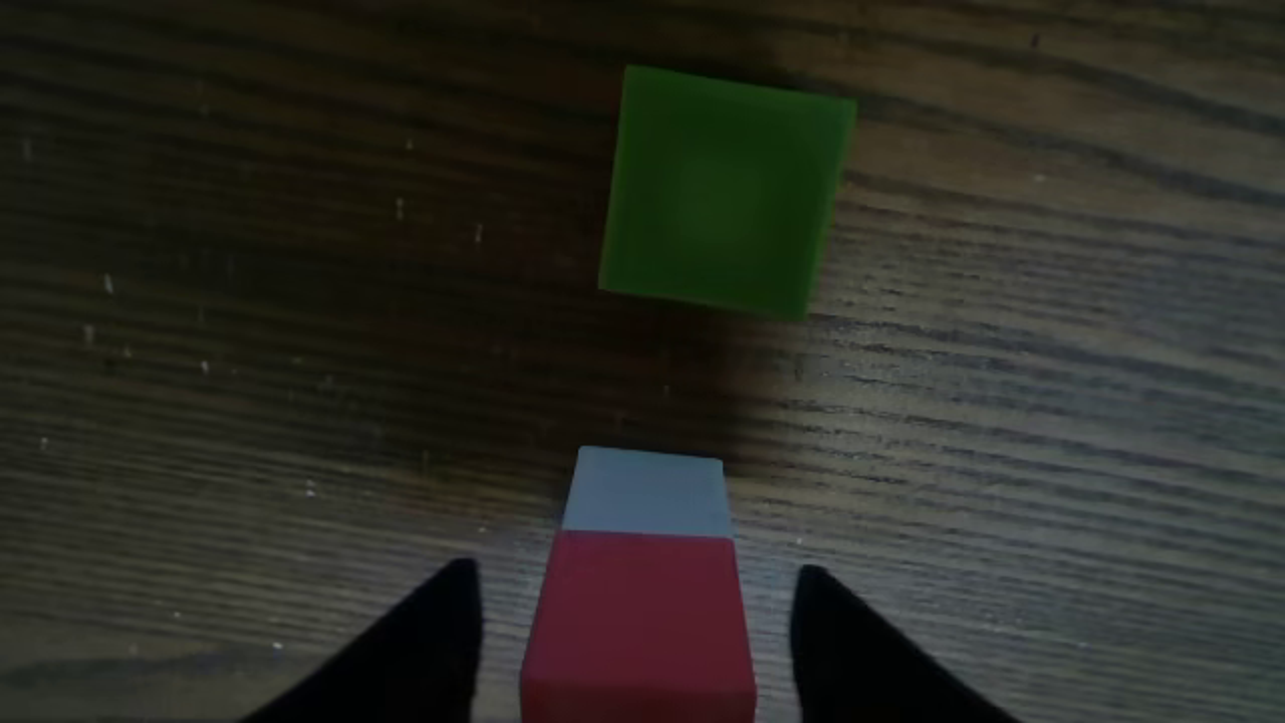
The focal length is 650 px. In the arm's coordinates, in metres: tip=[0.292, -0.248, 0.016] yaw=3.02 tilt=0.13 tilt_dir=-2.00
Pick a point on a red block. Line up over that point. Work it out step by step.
Red block: at (639, 641)
Where the gripper would land: (633, 506)
Gap right in the image ≈ 0.001 m
Gap up in the image ≈ 0.013 m (as if seen from straight overhead; perspective puts the point's pixel below the landing spot)
Image right, in the arm's axes = (cos(yaw), sin(yaw)) = (cos(3.02), sin(3.02)) = (-0.993, 0.121)
Image up, in the arm's axes = (-sin(yaw), cos(yaw)) = (-0.121, -0.993)
Move = gap right × image right + gap up × image up = 0.001 × (-0.993, 0.121) + 0.013 × (-0.121, -0.993) = (-0.003, -0.013) m
Target = tip + move = (0.292, -0.248) + (-0.003, -0.013) = (0.289, -0.261) m
Length of the move = √((-0.003)² + (-0.013)²) = 0.013 m
Lined up before the move (within 0.02 m)? 0.013 < 0.02, so yes
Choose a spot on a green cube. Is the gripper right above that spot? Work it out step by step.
Green cube: at (729, 147)
Where the gripper would land: (633, 506)
Gap right in the image ≈ 0.011 m
Gap up in the image ≈ 0.064 m
Image right, in the arm's axes = (cos(yaw), sin(yaw)) = (cos(3.02), sin(3.02)) = (-0.993, 0.121)
Image up, in the arm's axes = (-sin(yaw), cos(yaw)) = (-0.121, -0.993)
Move = gap right × image right + gap up × image up = 0.011 × (-0.993, 0.121) + 0.064 × (-0.121, -0.993) = (-0.019, -0.062) m
Target = tip + move = (0.292, -0.248) + (-0.019, -0.062) = (0.273, -0.310) m
Length of the move = √((-0.019)² + (-0.062)²) = 0.065 m
Lined up (within 0.02 m)? 0.065 ≥ 0.02, so no
